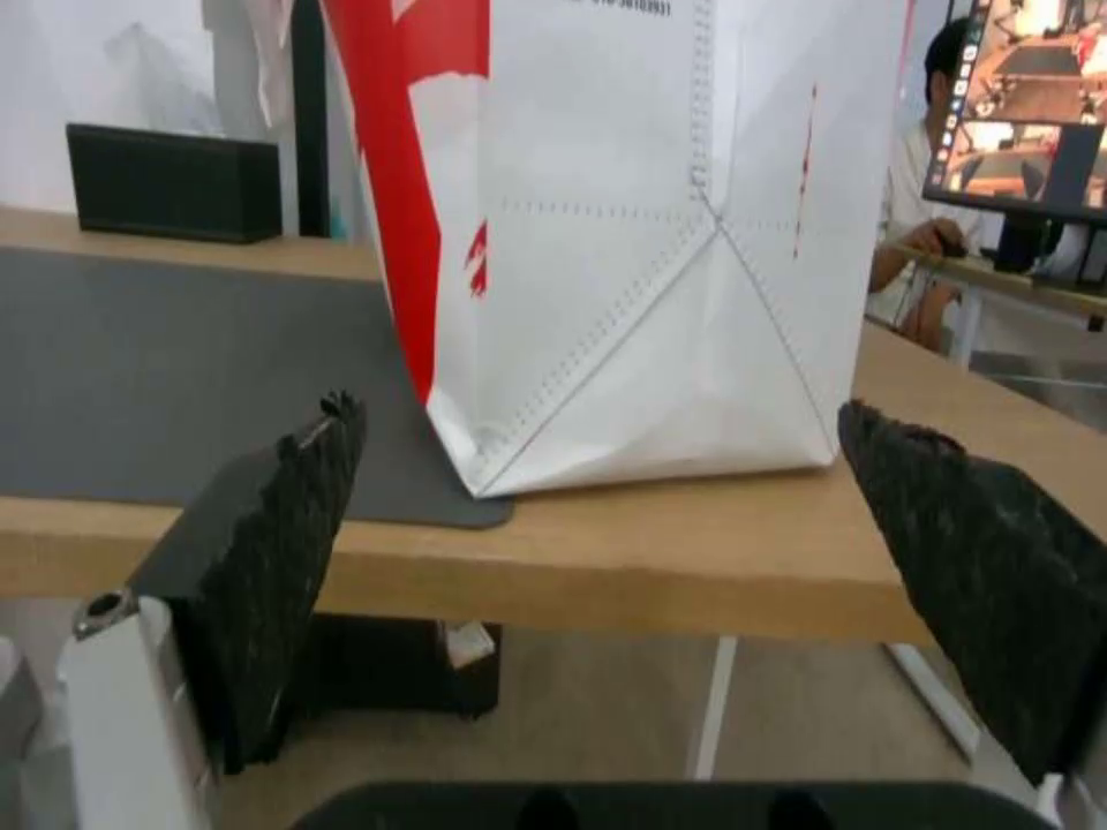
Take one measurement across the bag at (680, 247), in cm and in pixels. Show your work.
Real size ~ 22.8 cm
Edges: (376, 247), (872, 247)
Apparent size = 872 - 376 = 496 px
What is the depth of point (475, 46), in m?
0.21
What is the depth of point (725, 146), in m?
0.23
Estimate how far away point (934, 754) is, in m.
1.26
